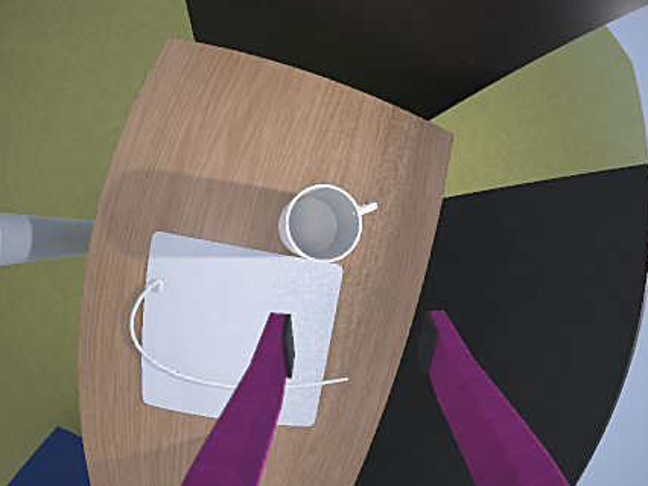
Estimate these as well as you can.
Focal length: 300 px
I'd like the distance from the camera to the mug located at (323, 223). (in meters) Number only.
0.413

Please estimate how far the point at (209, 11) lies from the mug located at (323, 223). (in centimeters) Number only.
41.4

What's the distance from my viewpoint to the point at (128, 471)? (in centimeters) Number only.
34.7

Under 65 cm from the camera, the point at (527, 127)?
No

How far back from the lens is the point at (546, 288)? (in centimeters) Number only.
45.4

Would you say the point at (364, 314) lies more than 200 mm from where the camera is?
Yes

